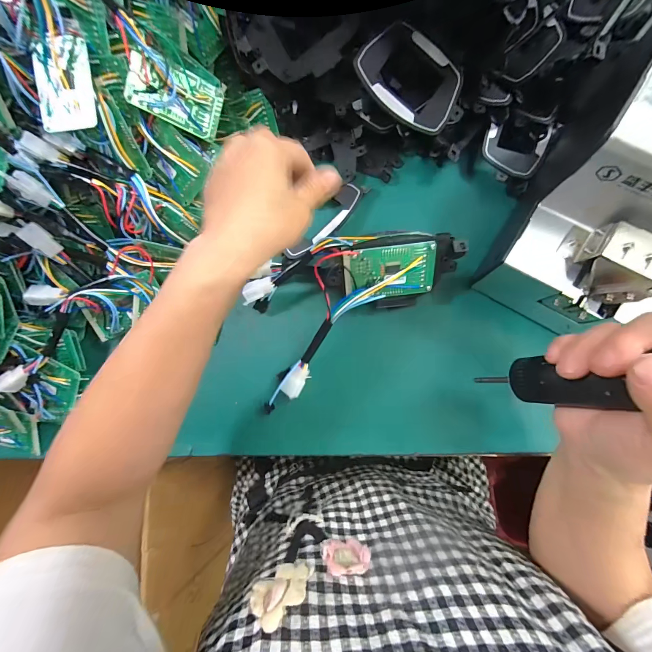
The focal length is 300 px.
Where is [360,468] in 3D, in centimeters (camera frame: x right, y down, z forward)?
(4.2, 17.2, 36.8)

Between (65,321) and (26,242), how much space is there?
0.258 feet

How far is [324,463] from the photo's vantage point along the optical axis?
0.40 meters

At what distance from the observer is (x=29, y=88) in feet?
0.85

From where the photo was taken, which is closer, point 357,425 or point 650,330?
point 650,330

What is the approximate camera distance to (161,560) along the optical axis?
42.2 cm

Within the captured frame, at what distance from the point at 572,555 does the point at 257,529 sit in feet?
0.92

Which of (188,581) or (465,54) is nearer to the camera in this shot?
(465,54)

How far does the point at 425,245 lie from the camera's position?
26.1 centimetres

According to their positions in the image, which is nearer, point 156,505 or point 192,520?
point 156,505

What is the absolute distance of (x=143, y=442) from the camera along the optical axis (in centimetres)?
20.3

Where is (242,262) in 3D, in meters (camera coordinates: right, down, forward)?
(-0.053, -0.040, 0.192)

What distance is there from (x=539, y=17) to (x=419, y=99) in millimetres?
104

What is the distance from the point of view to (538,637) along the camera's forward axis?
179mm

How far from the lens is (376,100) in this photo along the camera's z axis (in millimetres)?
295

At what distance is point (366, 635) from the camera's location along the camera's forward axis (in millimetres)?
176

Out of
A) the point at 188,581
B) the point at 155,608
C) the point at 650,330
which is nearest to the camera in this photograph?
the point at 650,330

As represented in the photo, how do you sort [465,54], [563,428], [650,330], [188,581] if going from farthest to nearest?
[188,581] → [465,54] → [563,428] → [650,330]

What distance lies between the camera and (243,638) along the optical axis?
0.562 ft

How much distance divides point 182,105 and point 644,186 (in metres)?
0.35

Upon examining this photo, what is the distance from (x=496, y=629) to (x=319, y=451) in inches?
7.50

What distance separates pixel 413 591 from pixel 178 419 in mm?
202

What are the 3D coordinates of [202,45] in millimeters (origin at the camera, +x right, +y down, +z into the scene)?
(-122, -277, 300)
